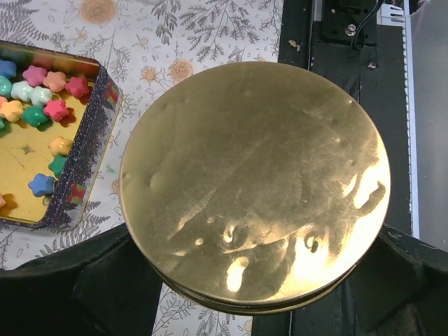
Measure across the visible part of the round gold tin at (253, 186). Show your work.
Real size ≈ 7.9 cm
Opposite edges: (153, 266), (359, 104)
Size in the image = √((359 − 153)² + (266 − 104)²) = 262 px
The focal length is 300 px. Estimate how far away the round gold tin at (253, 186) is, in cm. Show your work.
Distance from the camera = focal length × real size / size in the image = 300 × 7.9 / 262 = 9.0 cm
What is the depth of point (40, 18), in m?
0.372
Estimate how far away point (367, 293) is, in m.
0.108
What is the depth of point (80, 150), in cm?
28.4
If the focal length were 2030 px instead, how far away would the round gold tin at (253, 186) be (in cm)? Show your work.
Distance from the camera = focal length × real size / size in the image = 2030 × 7.9 / 262 = 61.2 cm
